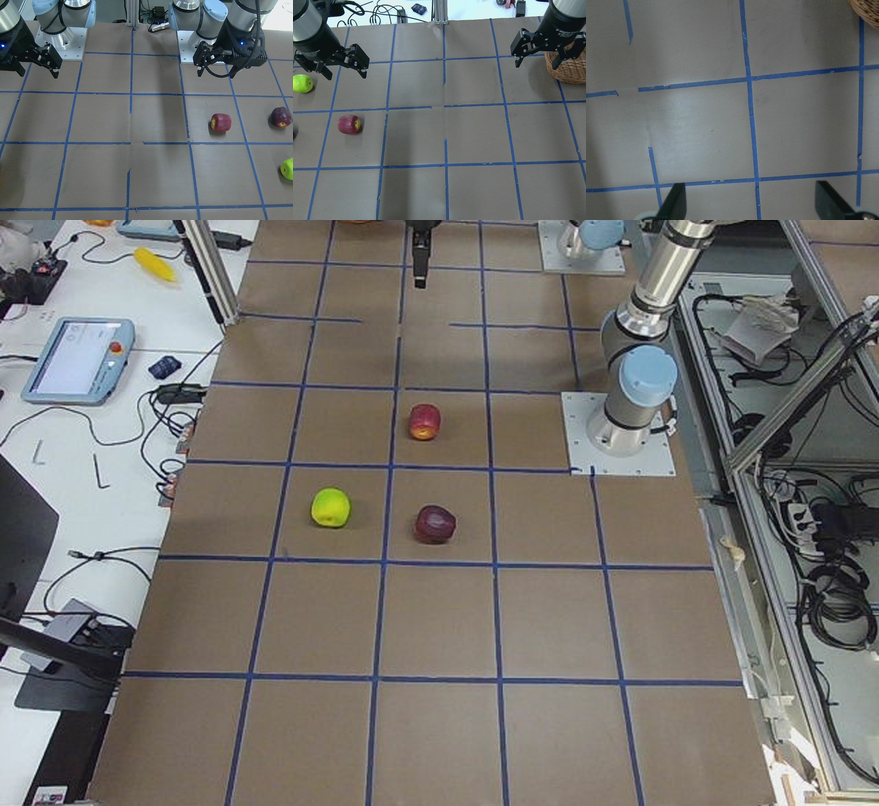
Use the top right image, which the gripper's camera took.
How much space is there between your fingertips and the basket at (865, 9)? Around 365 millimetres to the basket at (865, 9).
